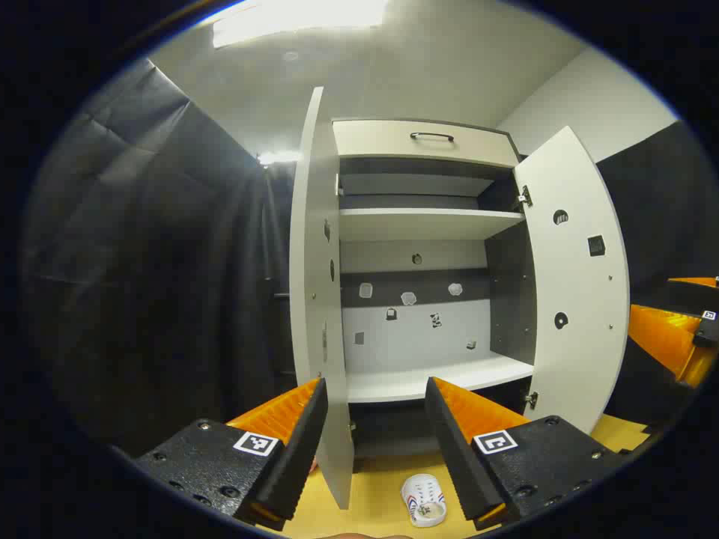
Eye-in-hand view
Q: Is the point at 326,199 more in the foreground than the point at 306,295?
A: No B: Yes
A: A: No
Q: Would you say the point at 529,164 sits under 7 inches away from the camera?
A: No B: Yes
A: A: No
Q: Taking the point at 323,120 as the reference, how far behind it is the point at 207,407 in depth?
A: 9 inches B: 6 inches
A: A: 9 inches
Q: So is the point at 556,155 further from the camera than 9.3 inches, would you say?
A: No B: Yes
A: B: Yes
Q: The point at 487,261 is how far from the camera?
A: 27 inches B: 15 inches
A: A: 27 inches
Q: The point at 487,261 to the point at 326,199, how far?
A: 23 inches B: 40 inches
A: A: 23 inches
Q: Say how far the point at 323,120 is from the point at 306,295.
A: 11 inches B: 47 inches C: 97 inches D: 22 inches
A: A: 11 inches
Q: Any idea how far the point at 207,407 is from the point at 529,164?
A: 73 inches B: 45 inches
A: B: 45 inches
